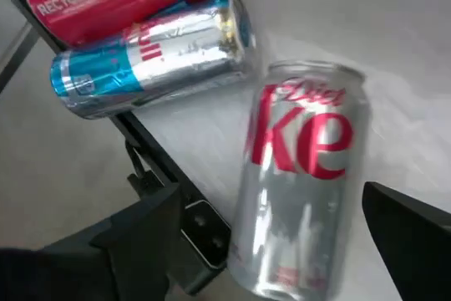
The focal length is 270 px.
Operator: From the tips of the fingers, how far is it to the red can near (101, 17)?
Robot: 16.1 cm
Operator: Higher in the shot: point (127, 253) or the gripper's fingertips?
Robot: the gripper's fingertips
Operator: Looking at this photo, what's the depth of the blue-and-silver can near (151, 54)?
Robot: 16.3 cm
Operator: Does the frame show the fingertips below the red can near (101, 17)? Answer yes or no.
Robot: yes
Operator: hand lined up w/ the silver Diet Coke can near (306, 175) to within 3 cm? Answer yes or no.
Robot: yes
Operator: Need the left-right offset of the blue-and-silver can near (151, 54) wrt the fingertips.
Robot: left by 7.1 cm
